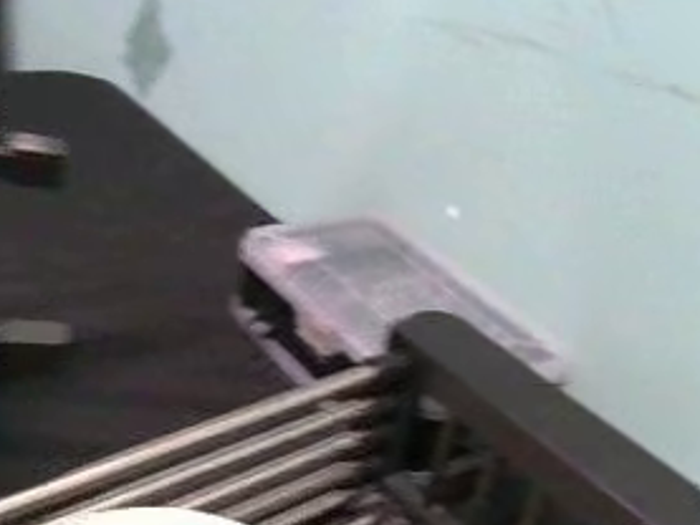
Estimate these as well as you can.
Which is the more distant of the spot at (542, 129) and the spot at (72, 225)? The spot at (72, 225)
Which is the more distant of the spot at (488, 54) and the spot at (59, 150)? The spot at (488, 54)
Which is the more distant of the spot at (549, 92) and the spot at (337, 23)? The spot at (337, 23)
Can you measure the spot at (635, 334) to the spot at (542, 129)? 10.3 cm
Quick one: depth of the spot at (635, 334)? 43.6 cm
Based on this photo, what's the distance between the spot at (337, 23) and the spot at (488, 54)? 12.6 cm
